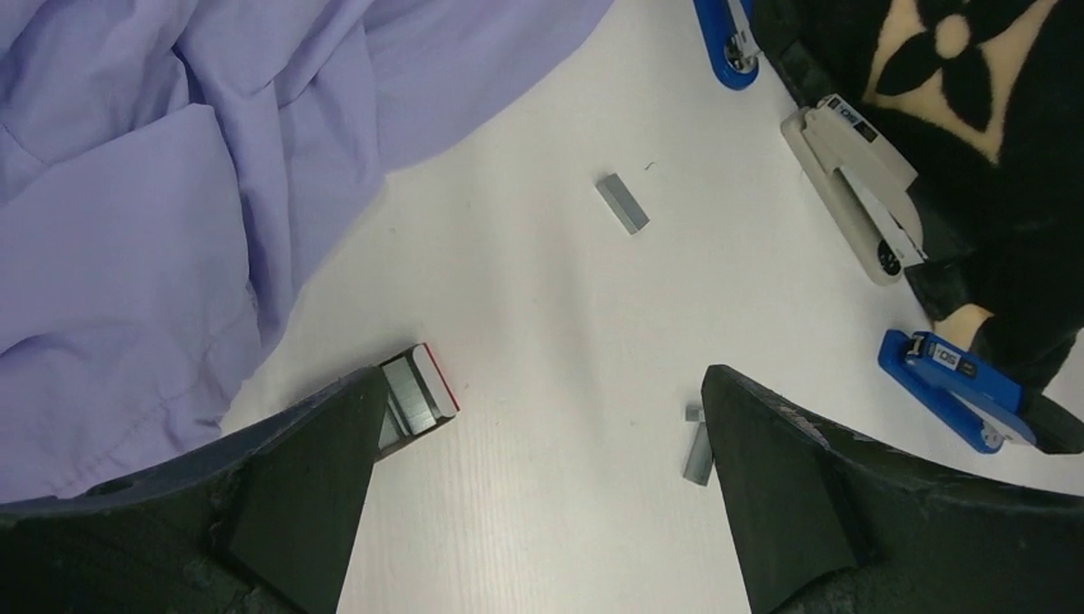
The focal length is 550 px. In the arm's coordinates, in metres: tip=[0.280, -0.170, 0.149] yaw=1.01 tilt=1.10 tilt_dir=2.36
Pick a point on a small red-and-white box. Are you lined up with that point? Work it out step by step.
Small red-and-white box: pixel (417, 388)
Where the gripper would land if lowered straight down: (441, 391)
Gap right in the picture ≈ -0.012 m
Gap up in the picture ≈ 0.002 m
Picture right, in the arm's axes = (cos(yaw), sin(yaw)) = (cos(1.01), sin(1.01)) = (0.532, 0.847)
Picture up, in the arm's axes = (-sin(yaw), cos(yaw)) = (-0.847, 0.532)
Move = gap right * picture right + gap up * picture up = -0.012 * (0.532, 0.847) + 0.002 * (-0.847, 0.532) = (-0.008, -0.009) m
Target = tip + move = (0.280, -0.170) + (-0.008, -0.009) = (0.272, -0.179) m
Length of the move = sqrt((-0.008)^2 + (-0.009)^2) = 0.012 m
Lined up (within 0.02 m)? 0.012 < 0.02, so yes
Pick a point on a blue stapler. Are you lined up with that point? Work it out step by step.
Blue stapler: pixel (729, 39)
Where the gripper would land if lowered straight down: (441, 391)
Gap right in the picture ≈ 0.191 m
Gap up in the picture ≈ 0.241 m
Picture right, in the arm's axes = (cos(yaw), sin(yaw)) = (cos(1.01), sin(1.01)) = (0.532, 0.847)
Picture up, in the arm's axes = (-sin(yaw), cos(yaw)) = (-0.847, 0.532)
Move = gap right * picture right + gap up * picture up = 0.191 * (0.532, 0.847) + 0.241 * (-0.847, 0.532) = (-0.103, 0.290) m
Target = tip + move = (0.280, -0.170) + (-0.103, 0.290) = (0.177, 0.120) m
Length of the move = sqrt((-0.103)^2 + 0.290^2) = 0.308 m
Lined up (within 0.02 m)? 0.308 >= 0.02, so no
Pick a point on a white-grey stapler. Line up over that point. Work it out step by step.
White-grey stapler: pixel (854, 179)
Where the gripper would land if lowered straight down: (441, 391)
Gap right in the picture ≈ 0.293 m
Gap up in the picture ≈ 0.152 m
Picture right, in the arm's axes = (cos(yaw), sin(yaw)) = (cos(1.01), sin(1.01)) = (0.532, 0.847)
Picture up, in the arm's axes = (-sin(yaw), cos(yaw)) = (-0.847, 0.532)
Move = gap right * picture right + gap up * picture up = 0.293 * (0.532, 0.847) + 0.152 * (-0.847, 0.532) = (0.027, 0.329) m
Target = tip + move = (0.280, -0.170) + (0.027, 0.329) = (0.307, 0.159) m
Length of the move = sqrt(0.027^2 + 0.329^2) = 0.330 m
Already lined up (within 0.02 m)? 0.330 >= 0.02, so no
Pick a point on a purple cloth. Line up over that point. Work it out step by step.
Purple cloth: pixel (154, 192)
Where the gripper would land if lowered straight down: (441, 391)
Gap right in the picture ≈ -0.106 m
Gap up in the picture ≈ 0.058 m
Picture right, in the arm's axes = (cos(yaw), sin(yaw)) = (cos(1.01), sin(1.01)) = (0.532, 0.847)
Picture up, in the arm's axes = (-sin(yaw), cos(yaw)) = (-0.847, 0.532)
Move = gap right * picture right + gap up * picture up = -0.106 * (0.532, 0.847) + 0.058 * (-0.847, 0.532) = (-0.106, -0.059) m
Target = tip + move = (0.280, -0.170) + (-0.106, -0.059) = (0.174, -0.229) m
Length of the move = sqrt((-0.106)^2 + (-0.059)^2) = 0.121 m
Already lined up (within 0.02 m)? 0.121 >= 0.02, so no
